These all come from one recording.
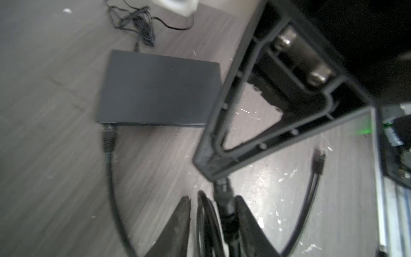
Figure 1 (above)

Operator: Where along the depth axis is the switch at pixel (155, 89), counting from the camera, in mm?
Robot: roughly 197 mm
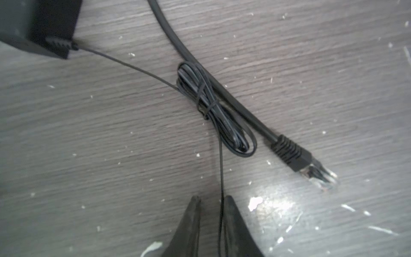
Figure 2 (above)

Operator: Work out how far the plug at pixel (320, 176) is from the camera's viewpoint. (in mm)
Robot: roughly 98 mm
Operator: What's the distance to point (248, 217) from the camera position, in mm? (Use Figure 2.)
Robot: roughly 99 mm
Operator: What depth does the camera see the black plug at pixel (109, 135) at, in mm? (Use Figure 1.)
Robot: roughly 170 mm
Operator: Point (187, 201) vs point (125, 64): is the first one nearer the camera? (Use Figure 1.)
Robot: yep
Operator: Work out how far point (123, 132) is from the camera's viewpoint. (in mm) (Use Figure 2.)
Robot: roughly 102 mm
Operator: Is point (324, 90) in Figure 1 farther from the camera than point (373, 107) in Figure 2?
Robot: nope
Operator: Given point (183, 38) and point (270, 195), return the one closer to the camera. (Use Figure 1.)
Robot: point (270, 195)
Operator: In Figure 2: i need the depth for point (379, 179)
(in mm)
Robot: roughly 102 mm
